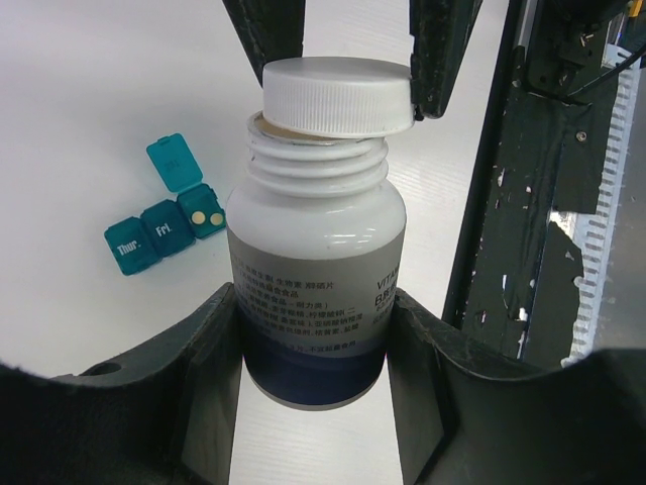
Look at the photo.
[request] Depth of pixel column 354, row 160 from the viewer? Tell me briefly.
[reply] It's about 0.090 m away.
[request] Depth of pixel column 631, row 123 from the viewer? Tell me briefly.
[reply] It's about 0.380 m away.
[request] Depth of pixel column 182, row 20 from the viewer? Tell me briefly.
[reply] It's about 0.334 m away.
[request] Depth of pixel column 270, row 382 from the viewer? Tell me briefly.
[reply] It's about 0.120 m away.
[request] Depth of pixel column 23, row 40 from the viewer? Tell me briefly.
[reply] It's about 0.316 m away.
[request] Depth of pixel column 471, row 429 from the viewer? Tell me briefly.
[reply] It's about 0.062 m away.
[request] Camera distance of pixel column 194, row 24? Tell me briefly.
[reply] 0.336 m or so.
